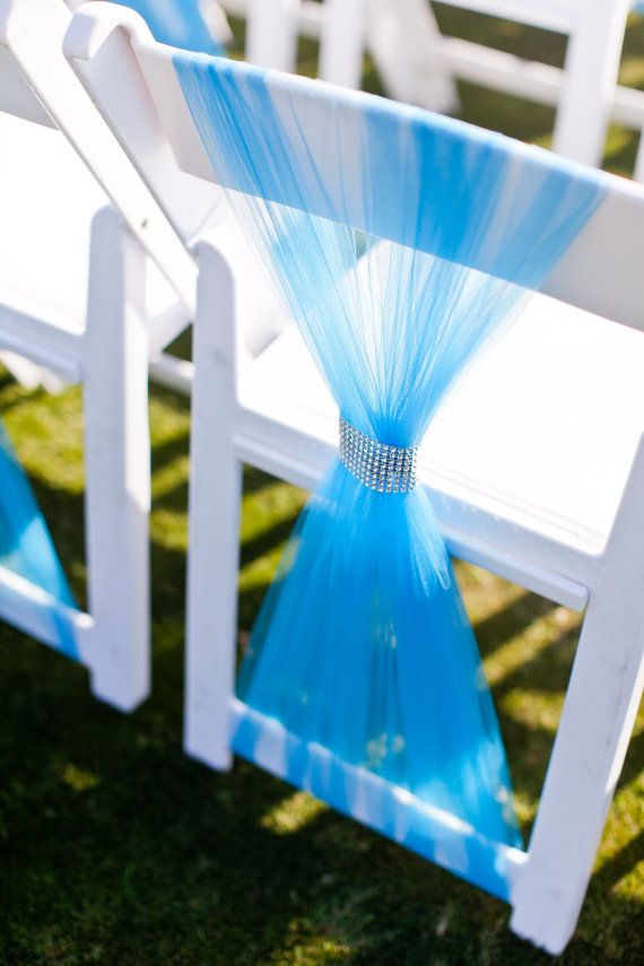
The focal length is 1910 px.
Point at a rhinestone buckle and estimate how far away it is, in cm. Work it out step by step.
Position in the image: (377, 461)
Endpoints: (340, 440), (415, 483)
Size in pixels = √((415 − 340)² + (483 − 440)²) = 86 px
Actual size ≈ 6.8 cm
Distance = focal length × actual size / size in pixels = 1910 × 6.8 / 86 = 151.0 cm
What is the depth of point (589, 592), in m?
1.48
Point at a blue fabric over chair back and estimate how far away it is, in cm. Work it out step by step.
Position in the image: (389, 363)
Endpoints: (372, 97), (394, 837)
Size in pixels = √((394 − 372)² + (837 − 97)²) = 740 px
Actual size ≈ 56.8 cm
Distance = focal length × actual size / size in pixels = 1910 × 56.8 / 740 = 146.6 cm
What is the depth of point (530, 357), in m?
1.68
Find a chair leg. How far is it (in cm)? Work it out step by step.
Position in the image: (211, 518)
Endpoints: (211, 766), (216, 251)
Size in pixels = √((216 − 211)² + (766 − 251)²) = 515 px
Actual size ≈ 45.1 cm
Distance = focal length × actual size / size in pixels = 1910 × 45.1 / 515 = 167.3 cm
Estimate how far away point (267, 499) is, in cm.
216.1
